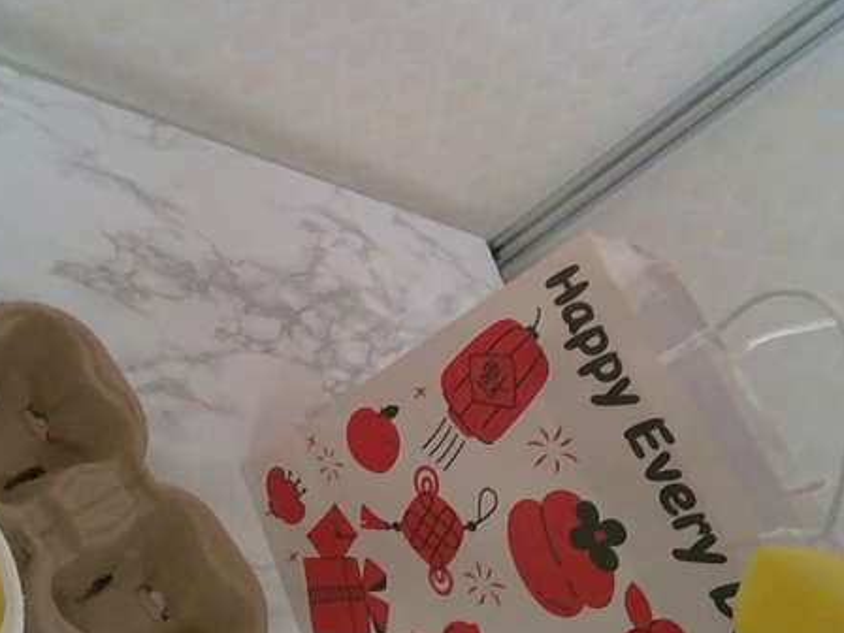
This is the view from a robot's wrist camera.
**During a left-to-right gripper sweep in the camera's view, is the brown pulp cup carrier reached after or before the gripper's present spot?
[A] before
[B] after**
[A]

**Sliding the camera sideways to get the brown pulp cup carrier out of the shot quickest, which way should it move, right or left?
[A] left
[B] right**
[B]

